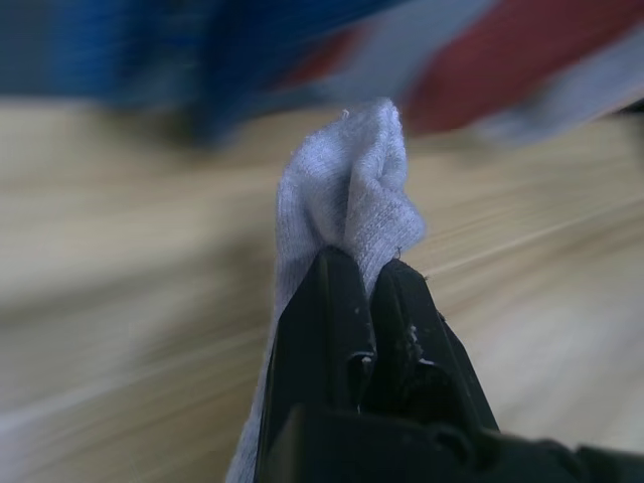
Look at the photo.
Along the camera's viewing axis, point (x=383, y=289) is 7.4 cm out.
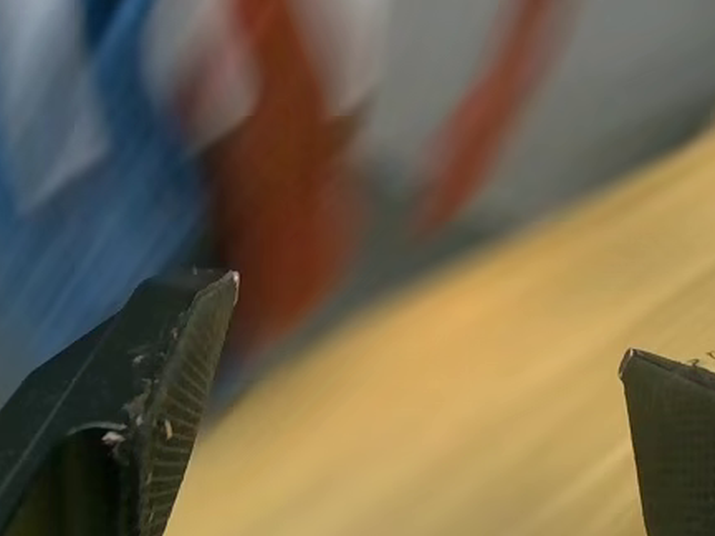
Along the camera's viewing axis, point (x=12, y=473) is 5.9 cm out.
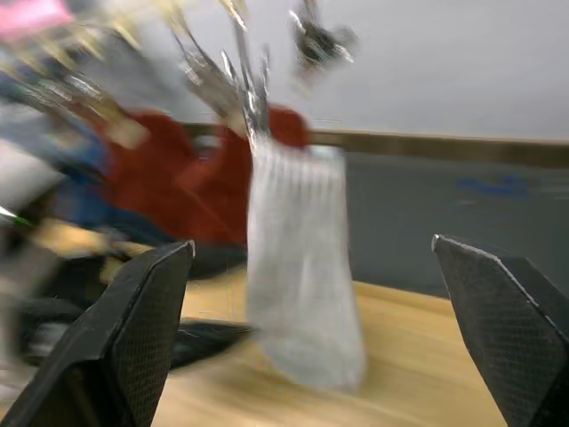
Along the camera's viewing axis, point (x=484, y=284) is 7.8 cm out.
